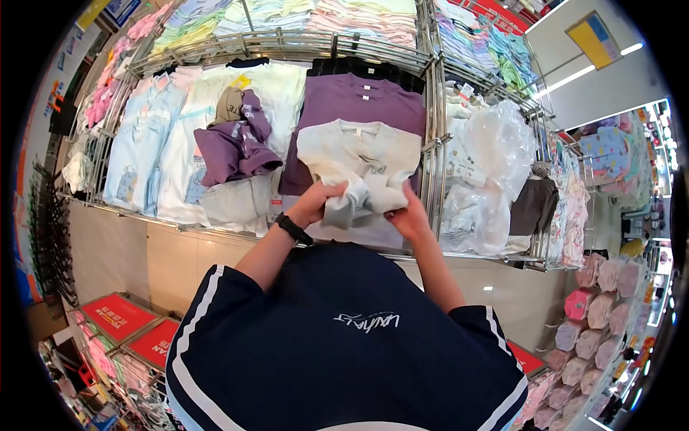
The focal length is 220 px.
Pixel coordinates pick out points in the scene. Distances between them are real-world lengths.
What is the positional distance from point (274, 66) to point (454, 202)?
2.766 feet

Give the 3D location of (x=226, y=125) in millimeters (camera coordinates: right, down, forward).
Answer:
(-375, -280, 536)

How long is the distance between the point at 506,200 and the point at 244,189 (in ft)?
2.90

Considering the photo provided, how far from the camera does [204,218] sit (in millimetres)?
637

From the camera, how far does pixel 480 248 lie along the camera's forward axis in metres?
0.70

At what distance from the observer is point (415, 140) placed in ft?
2.27

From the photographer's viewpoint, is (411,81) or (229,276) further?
(411,81)

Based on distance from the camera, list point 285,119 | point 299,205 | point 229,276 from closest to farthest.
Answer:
point 229,276 → point 299,205 → point 285,119

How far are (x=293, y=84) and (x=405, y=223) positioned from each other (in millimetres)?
643

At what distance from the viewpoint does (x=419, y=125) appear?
0.72m

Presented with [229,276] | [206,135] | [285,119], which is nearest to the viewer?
[229,276]

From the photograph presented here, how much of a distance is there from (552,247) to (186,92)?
75.33 inches

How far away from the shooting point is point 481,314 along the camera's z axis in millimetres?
365

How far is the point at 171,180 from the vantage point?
61.4cm

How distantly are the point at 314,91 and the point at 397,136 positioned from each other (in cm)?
34.4

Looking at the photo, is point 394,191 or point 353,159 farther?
point 353,159

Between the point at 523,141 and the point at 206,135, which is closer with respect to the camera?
the point at 206,135

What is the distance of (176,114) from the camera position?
0.62 metres

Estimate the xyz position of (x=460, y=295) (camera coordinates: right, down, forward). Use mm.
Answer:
(234, 165, 419)

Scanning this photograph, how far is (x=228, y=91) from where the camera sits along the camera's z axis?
54.6cm

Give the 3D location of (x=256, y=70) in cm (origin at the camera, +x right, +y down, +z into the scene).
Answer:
(-38.3, -59.5, 66.7)

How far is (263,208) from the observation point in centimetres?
59.8

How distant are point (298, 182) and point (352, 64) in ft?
1.72
